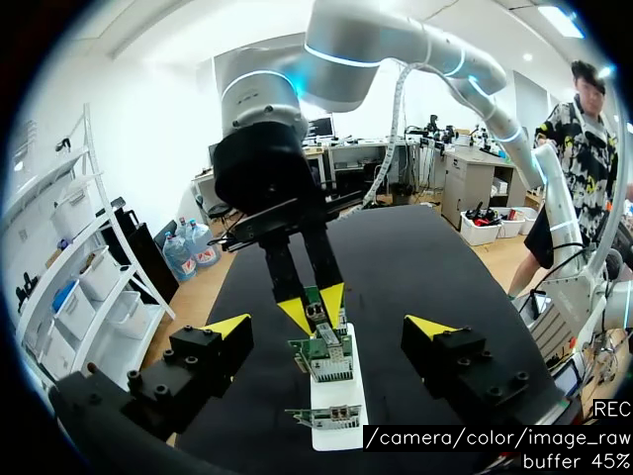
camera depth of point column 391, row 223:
64.5 cm
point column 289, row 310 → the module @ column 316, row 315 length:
2.8 cm
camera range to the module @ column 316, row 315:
16.9 cm
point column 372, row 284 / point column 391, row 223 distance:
27.1 cm
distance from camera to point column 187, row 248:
166.9 cm
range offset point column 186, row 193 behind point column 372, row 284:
177.8 cm
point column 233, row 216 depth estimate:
287.6 cm
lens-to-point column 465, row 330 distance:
7.5 cm
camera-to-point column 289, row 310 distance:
18.0 cm
